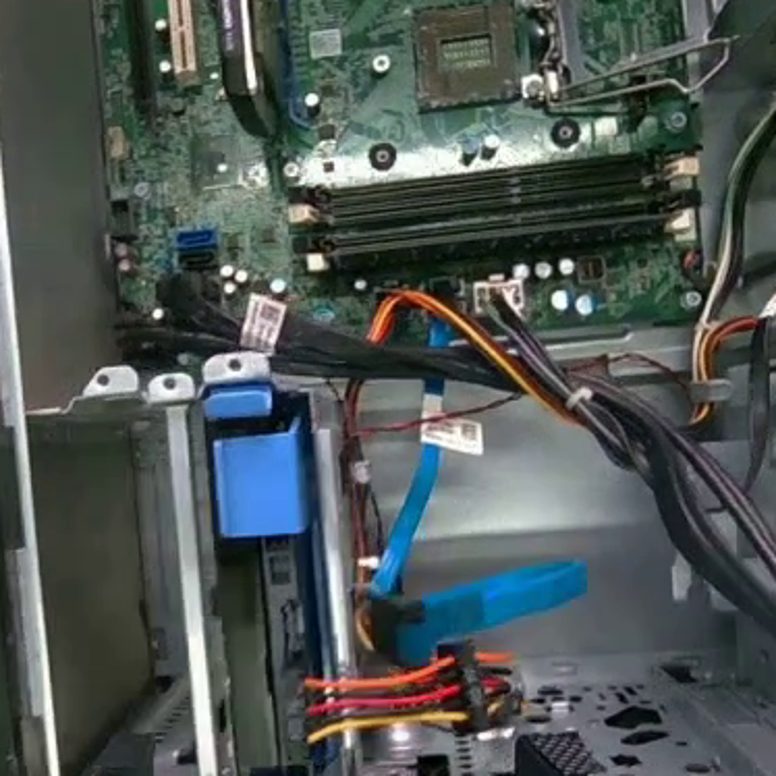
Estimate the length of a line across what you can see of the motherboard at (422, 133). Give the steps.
Real size ~ 24.7 cm
Edges: (106, 133), (698, 133)
Size in pixels = 698 - 106 = 592 px
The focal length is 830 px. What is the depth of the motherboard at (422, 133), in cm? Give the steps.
Distance = focal length * real size / size in pixels = 830 * 24.7 / 592 = 34.6 cm
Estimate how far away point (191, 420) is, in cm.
22.3
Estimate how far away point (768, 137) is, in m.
0.318
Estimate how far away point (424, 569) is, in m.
0.367
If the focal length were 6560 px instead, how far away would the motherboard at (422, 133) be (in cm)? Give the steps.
Distance = focal length * real size / size in pixels = 6560 * 24.7 / 592 = 273.7 cm
